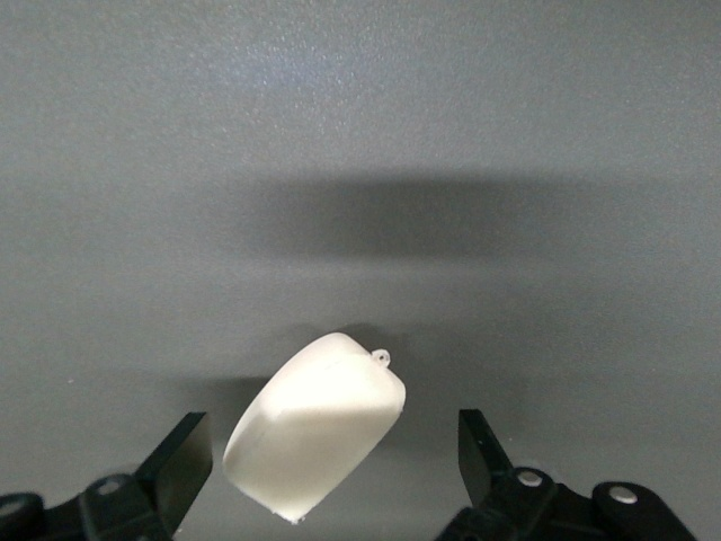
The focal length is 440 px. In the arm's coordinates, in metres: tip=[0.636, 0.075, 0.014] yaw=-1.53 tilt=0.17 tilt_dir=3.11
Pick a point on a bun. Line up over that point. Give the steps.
Bun: pixel (321, 423)
Spot straight below the gripper: (336, 440)
Error right in the image ≈ -0.003 m
Error up in the image ≈ 0.020 m
Image right, in the arm's axes = (cos(yaw), sin(yaw)) = (cos(-1.53), sin(-1.53)) = (0.041, -0.999)
Image up, in the arm's axes = (-sin(yaw), cos(yaw)) = (0.999, 0.041)
Move = error right * image right + error up * image up = -0.003 * (0.041, -0.999) + 0.020 * (0.999, 0.041) = (0.020, 0.004) m
Goal = tip + move = (0.636, 0.075) + (0.020, 0.004) = (0.656, 0.079) m
Length of the move = sqrt(0.020^2 + 0.004^2) = 0.02040 m
Lined up to begin with (within 0.02 m)? 0.02040 >= 0.02, so no
